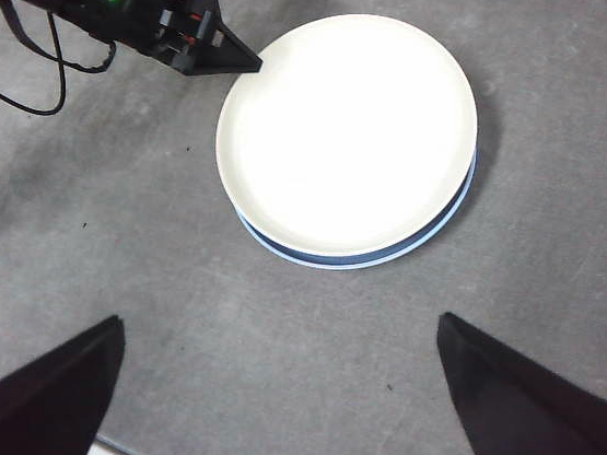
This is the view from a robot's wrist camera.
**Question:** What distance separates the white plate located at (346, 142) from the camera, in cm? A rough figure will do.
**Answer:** 41 centimetres

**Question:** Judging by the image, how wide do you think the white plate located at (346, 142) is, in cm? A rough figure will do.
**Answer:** 20 centimetres

